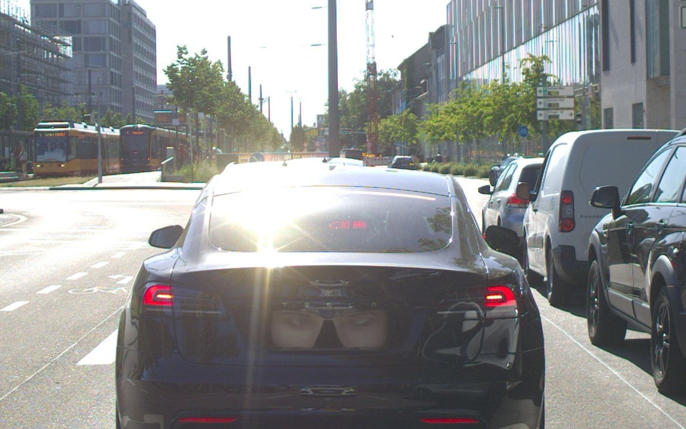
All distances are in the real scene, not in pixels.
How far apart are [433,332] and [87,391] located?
4287 mm

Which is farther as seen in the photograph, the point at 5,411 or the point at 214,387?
the point at 5,411

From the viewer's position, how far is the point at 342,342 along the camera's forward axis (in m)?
7.19

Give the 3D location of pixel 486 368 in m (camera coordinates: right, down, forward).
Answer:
(0.60, 0.64, 7.10)

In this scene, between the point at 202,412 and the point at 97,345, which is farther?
the point at 97,345

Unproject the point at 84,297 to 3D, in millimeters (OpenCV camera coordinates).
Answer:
(-2677, 850, 17502)

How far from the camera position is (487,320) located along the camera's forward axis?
713 centimetres

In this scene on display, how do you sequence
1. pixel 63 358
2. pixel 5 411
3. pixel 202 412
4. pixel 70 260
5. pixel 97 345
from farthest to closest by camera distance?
pixel 70 260 > pixel 97 345 > pixel 63 358 > pixel 5 411 > pixel 202 412

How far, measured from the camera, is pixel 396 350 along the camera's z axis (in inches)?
281

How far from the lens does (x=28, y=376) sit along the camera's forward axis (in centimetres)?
1154

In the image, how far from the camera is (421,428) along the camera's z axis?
6.99 meters

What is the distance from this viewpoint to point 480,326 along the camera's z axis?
7084 millimetres

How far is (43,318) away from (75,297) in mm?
2237

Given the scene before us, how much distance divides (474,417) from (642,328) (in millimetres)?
6220

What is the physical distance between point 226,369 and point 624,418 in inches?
140

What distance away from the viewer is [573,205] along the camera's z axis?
54.5ft

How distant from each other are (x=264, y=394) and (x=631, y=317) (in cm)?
642

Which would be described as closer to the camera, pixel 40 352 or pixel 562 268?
pixel 40 352

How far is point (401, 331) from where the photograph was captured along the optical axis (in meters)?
7.22

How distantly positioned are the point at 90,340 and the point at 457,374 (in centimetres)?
727

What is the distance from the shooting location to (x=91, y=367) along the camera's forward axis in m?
12.1

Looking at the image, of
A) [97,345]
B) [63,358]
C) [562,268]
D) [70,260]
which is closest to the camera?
[63,358]

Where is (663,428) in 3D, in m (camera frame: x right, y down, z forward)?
(1.81, 1.20, 9.54)
